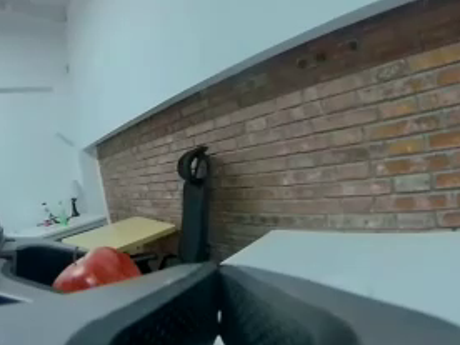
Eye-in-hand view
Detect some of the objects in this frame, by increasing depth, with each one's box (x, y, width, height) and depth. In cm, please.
red object: [53, 247, 87, 46], 17.6 cm
black office chair: [8, 242, 70, 46], 19.6 cm
black office chair: [133, 145, 77, 128], 111.0 cm
yellow wooden table: [62, 217, 115, 35], 134.0 cm

